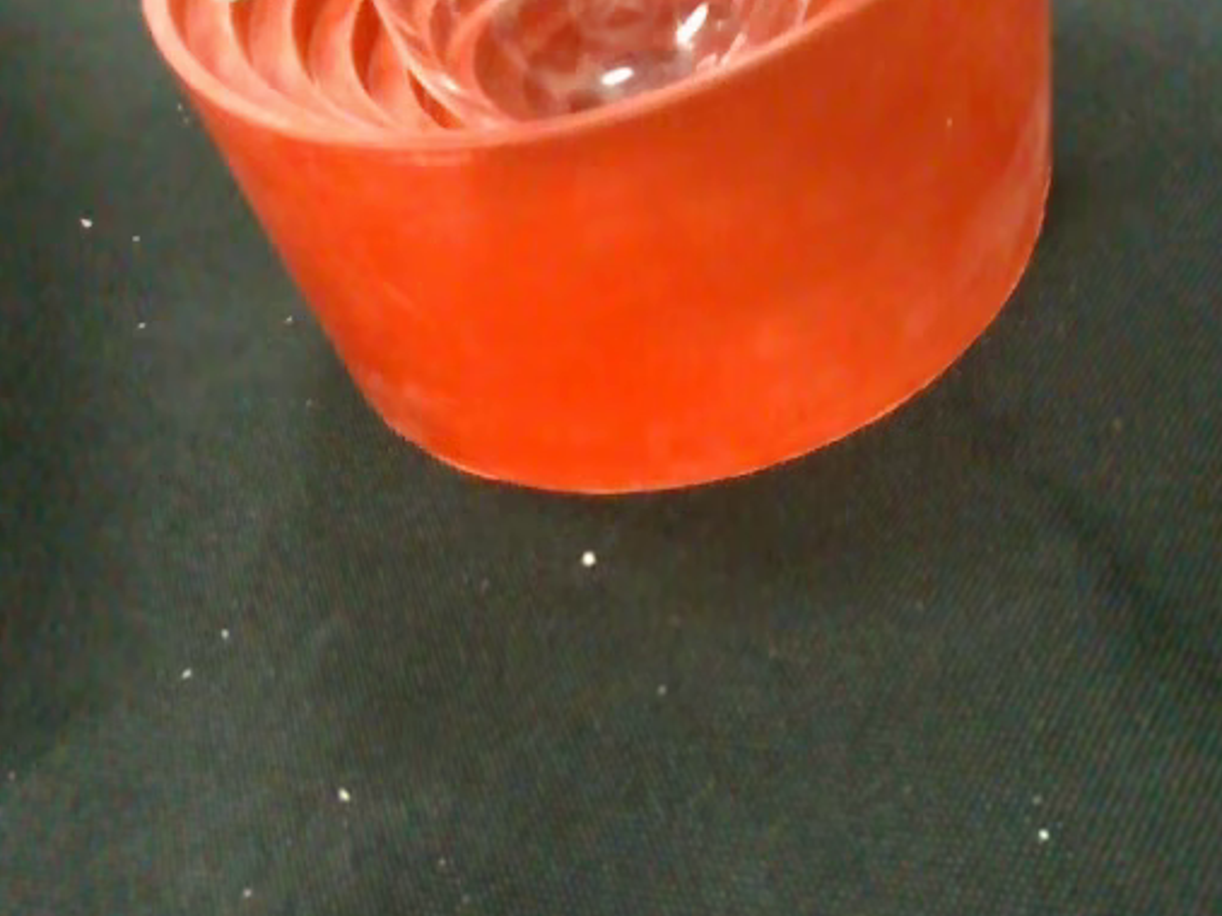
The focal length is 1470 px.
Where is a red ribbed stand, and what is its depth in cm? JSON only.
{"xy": [639, 251], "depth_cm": 13.6}
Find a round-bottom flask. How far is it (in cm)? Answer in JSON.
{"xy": [579, 18], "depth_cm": 16.5}
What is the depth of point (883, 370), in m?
0.16
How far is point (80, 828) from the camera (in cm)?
15.3
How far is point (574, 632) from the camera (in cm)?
15.3
